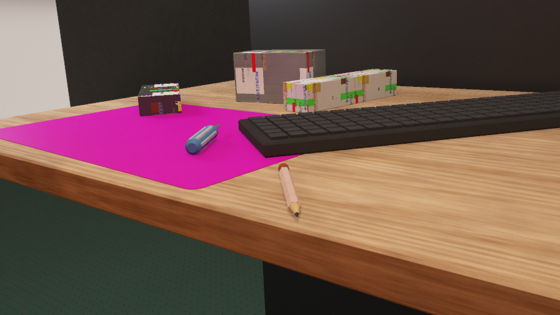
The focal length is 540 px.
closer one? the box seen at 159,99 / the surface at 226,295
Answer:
box seen at 159,99
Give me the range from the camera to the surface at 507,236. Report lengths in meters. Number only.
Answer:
0.294
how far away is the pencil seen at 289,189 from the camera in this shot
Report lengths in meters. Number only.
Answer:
0.364
